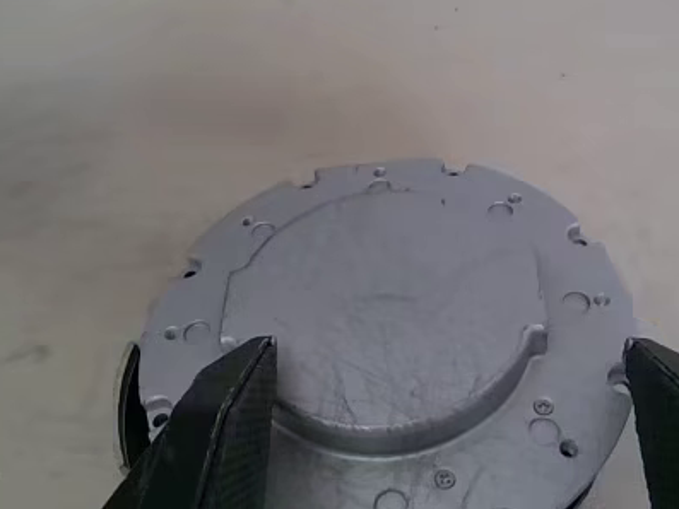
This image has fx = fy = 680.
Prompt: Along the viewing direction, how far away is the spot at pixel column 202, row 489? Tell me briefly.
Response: That's 7.1 centimetres.

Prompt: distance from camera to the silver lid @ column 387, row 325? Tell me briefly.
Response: Maybe 10.7 centimetres.

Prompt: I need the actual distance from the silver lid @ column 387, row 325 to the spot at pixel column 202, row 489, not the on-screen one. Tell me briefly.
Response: Looks like 4.4 centimetres.

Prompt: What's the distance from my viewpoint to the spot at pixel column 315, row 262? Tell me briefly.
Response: I'd estimate 11.9 centimetres.

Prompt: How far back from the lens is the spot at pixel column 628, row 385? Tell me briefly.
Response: Its depth is about 9.9 centimetres.

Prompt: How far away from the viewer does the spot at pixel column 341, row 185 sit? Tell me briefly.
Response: Looks like 13.7 centimetres.

